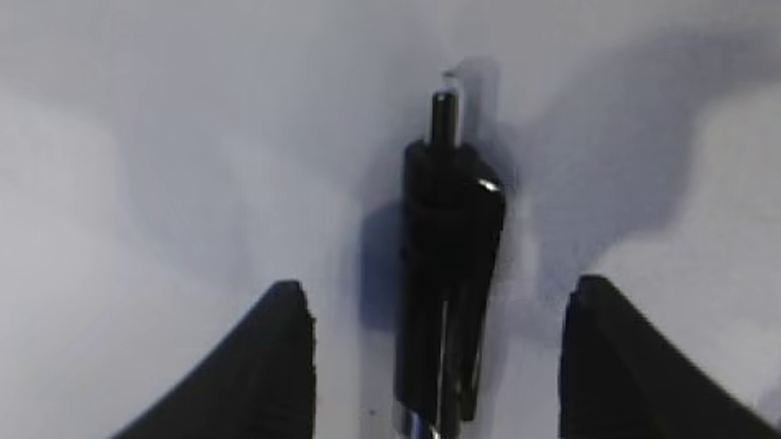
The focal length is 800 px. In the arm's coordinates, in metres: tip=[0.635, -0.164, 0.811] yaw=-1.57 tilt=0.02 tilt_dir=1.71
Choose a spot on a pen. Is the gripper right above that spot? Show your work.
Pen: at (454, 201)
Going straight down, the gripper lands at: (433, 288)
Gap right in the image ≈ 0.003 m
Gap up in the image ≈ 0.014 m
Image right, in the arm's axes = (cos(yaw), sin(yaw)) = (cos(-1.57), sin(-1.57)) = (0.001, -1.000)
Image up, in the arm's axes = (-sin(yaw), cos(yaw)) = (1.000, 0.001)
Move = gap right × image right + gap up × image up = 0.003 × (0.001, -1.000) + 0.014 × (1.000, 0.001) = (0.014, -0.003) m
New position = tip + move = (0.635, -0.164) + (0.014, -0.003) = (0.649, -0.167) m
Distance to move = √(0.014² + (-0.003)²) = 0.014 m
Lined up (within 0.02 m)? 0.014 < 0.02, so yes
